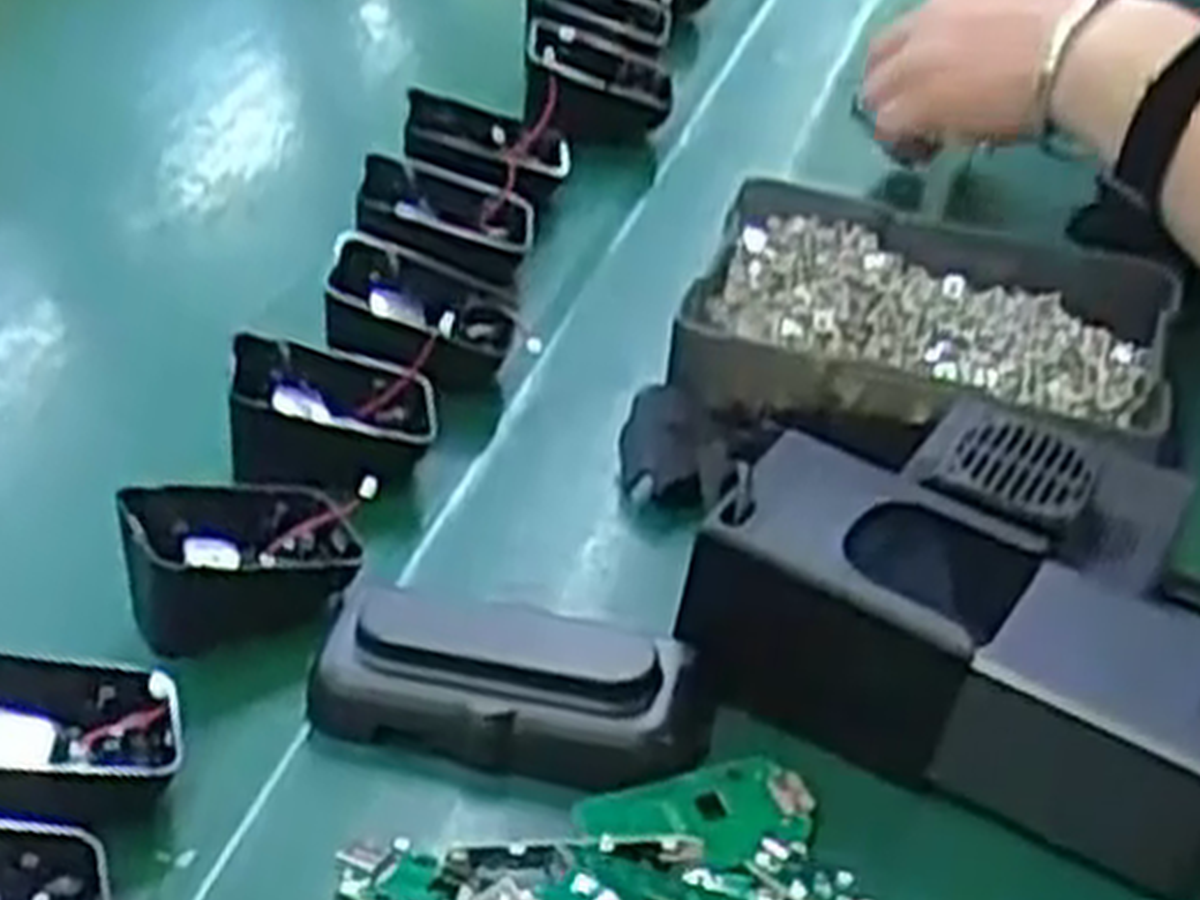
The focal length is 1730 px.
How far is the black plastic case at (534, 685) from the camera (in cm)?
48.1
